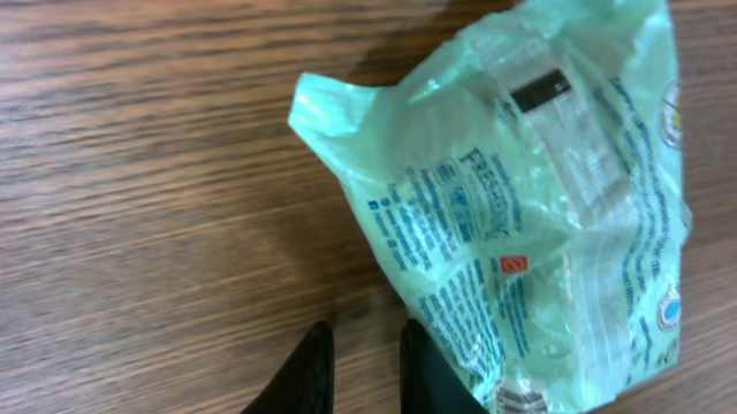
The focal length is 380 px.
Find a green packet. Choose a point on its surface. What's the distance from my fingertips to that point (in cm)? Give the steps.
Where the fingertips would meet: at (365, 340), depth ~ 9.5 cm
Green packet: at (502, 160), depth ~ 7.4 cm
Forward = object depth - fingertip depth = 7.4 - 9.5 = -2.1 cm
Right of the fingertips ~ 2.7 cm
Down from the fingertips ~ -4.3 cm
Total distance = sqrt(forward**2 + right**2 + down**2) = sqrt((-2.1)**2 + 2.7**2 + (-4.3)**2) = 5.5 cm
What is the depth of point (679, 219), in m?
0.088
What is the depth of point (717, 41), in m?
0.113
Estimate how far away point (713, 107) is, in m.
0.121
